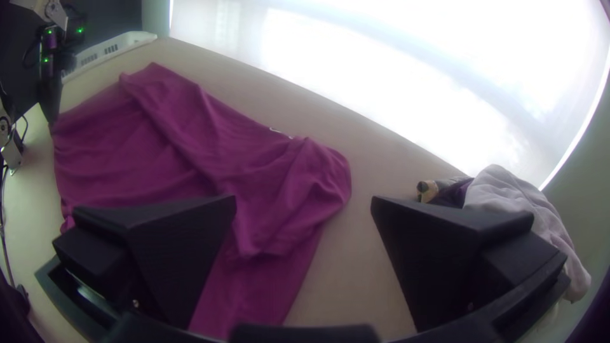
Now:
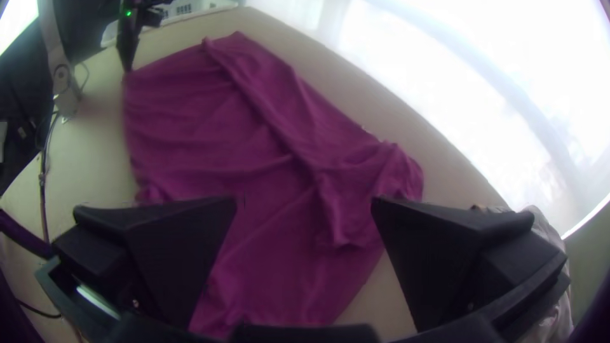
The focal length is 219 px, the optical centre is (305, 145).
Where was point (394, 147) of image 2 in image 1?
[306, 141]
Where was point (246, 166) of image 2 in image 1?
[152, 188]
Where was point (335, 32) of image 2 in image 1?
[252, 46]
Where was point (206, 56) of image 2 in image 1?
[121, 91]
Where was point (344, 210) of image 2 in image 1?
[252, 217]
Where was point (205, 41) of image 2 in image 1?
[121, 77]
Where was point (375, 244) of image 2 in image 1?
[300, 249]
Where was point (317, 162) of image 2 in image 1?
[219, 172]
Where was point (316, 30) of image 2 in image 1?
[235, 49]
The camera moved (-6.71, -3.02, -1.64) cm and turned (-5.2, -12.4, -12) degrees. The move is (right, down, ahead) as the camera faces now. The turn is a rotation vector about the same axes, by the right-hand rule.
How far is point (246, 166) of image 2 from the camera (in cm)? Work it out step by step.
Same point in image 1: (152, 188)
Lens distortion: too large to triangulate
Estimated depth ≈ 27.3 cm
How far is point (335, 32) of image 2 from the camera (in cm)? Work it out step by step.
Same point in image 1: (252, 46)
Lens distortion: too large to triangulate
Estimated depth ≈ 76.1 cm
